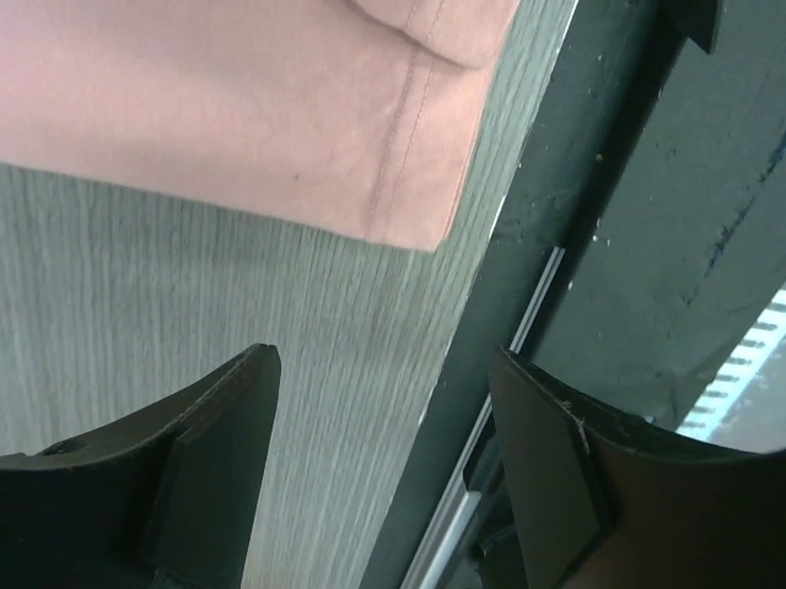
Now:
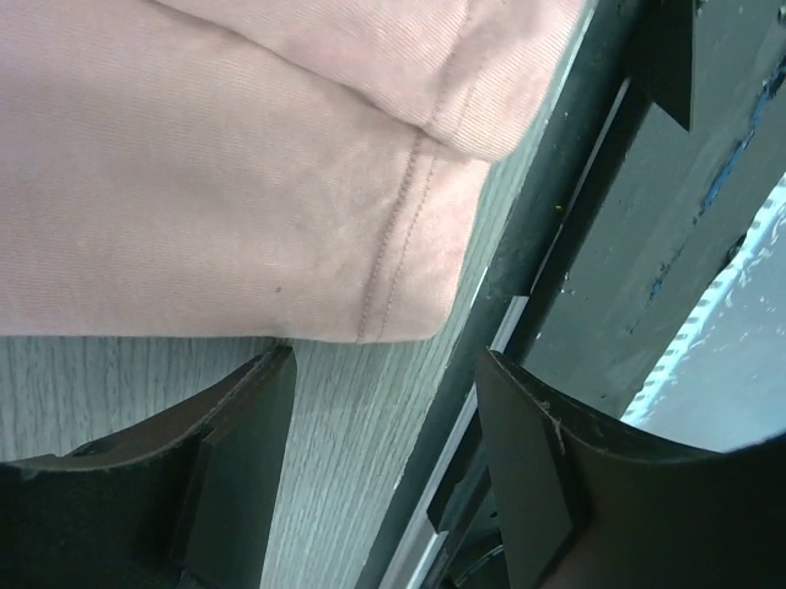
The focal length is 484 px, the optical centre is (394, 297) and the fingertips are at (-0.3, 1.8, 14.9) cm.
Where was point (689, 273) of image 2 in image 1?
[763, 244]
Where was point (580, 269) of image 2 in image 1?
[614, 216]
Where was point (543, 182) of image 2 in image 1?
[579, 128]
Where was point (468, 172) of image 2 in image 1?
[464, 86]
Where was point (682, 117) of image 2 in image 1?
[704, 41]
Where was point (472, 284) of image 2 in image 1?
[488, 212]
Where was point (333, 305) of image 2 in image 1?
[344, 201]
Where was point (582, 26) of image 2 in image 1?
out of view
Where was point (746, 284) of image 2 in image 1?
out of view
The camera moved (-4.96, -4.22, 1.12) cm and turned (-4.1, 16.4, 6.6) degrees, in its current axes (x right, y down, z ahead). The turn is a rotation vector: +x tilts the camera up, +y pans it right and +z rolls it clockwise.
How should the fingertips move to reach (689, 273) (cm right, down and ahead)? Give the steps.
Same point in image 1: (763, 244)
Lens distortion: small
Without the rotation = (763, 244) rotated by (4.1, -16.4, -6.6) degrees = (573, 190)
Parallax in x = 573 - 689 = -116 px
Pixels from centre = 573 - 394 = 179 px
Depth = (focal length * move right - pixels from centre * move ahead) / parallax = (484 * (-4.96) - 179 * 1.12) / (-116) = (-2400.64 - 200.48) / (-116) = -2601.12 / (-116) = 22.4 cm
Right of the camera = (x - centre x) * depth / focal length = (689 - 394) * 22.4 / 484 = 13.7 cm
Down from the camera = (y - centre y) * depth / focal length = (273 - 297) * 22.4 / 484 = -1.1 cm
From the fingertips = (right, down, depth) - fingertips = (13.7, -1.1, 22.4) - (-0.3, 1.8, 14.9) = (14.0, -2.9, 7.5) cm
Would the fingertips close on that exact spot? no
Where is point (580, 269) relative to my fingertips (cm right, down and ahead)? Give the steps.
Same point in image 1: (614, 216)
Lens distortion: small
Without the rotation = (614, 216) rotated by (4.1, -16.4, -6.6) degrees = (453, 172)
Parallax in x = 453 - 580 = -127 px
Pixels from centre = 453 - 394 = 59 px
Depth = (focal length * move right - pixels from centre * move ahead) / parallax = (484 * (-4.96) - 59 * 1.12) / (-127) = (-2400.64 - 66.08) / (-127) = -2466.72 / (-127) = 19.4 cm
Right of the camera = (x - centre x) * depth / focal length = (580 - 394) * 19.4 / 484 = 7.5 cm
Down from the camera = (y - centre y) * depth / focal length = (269 - 297) * 19.4 / 484 = -1.1 cm
From the fingertips = (right, down, depth) - fingertips = (7.5, -1.1, 19.4) - (-0.3, 1.8, 14.9) = (7.8, -2.9, 4.5) cm
Would the fingertips close on that exact spot? no
